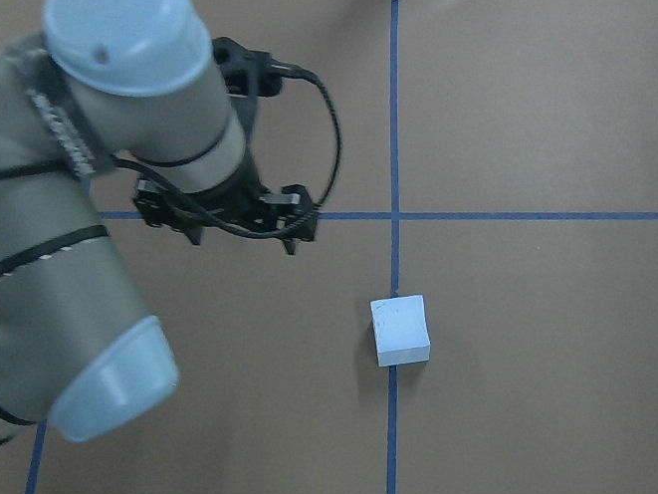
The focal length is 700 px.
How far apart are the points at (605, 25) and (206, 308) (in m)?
0.695
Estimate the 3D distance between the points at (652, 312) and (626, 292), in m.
0.039
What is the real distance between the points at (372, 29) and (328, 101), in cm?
13.7
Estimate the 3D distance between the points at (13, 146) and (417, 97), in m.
0.667
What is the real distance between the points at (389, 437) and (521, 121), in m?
0.464
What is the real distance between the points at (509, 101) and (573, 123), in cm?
9.5
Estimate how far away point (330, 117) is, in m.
0.954
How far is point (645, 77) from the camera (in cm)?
98.3
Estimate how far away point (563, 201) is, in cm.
90.7
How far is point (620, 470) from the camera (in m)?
0.790
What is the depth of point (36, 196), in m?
0.377
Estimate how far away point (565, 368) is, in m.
0.828
